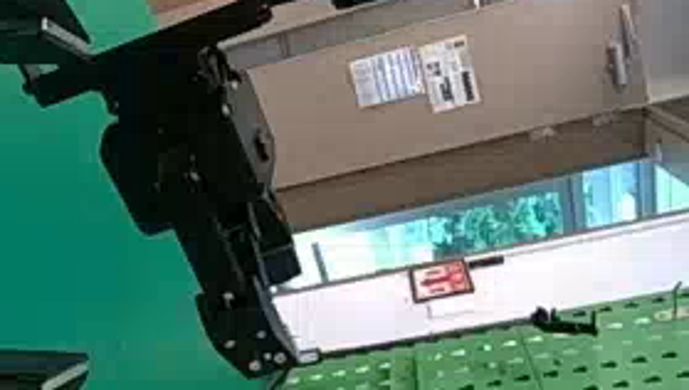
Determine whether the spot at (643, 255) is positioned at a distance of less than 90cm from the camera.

no

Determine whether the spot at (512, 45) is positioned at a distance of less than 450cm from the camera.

yes

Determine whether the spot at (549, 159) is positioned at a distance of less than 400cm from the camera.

yes

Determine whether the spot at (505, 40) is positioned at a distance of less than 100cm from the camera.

no

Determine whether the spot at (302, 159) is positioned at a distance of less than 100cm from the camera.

no

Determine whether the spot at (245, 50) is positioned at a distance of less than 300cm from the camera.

yes

